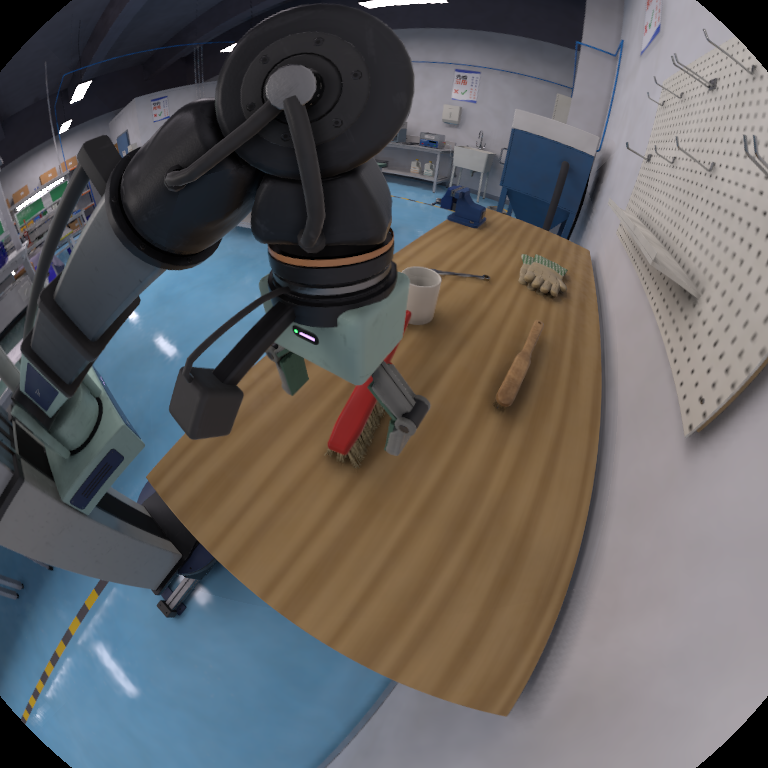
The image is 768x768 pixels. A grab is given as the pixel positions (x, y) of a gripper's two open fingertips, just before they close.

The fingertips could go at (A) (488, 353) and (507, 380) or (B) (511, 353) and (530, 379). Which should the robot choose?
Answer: B

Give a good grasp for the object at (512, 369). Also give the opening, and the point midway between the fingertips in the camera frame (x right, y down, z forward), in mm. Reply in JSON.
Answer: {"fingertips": [[509, 359], [531, 371]], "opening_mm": 50, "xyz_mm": [262, -35, 532]}

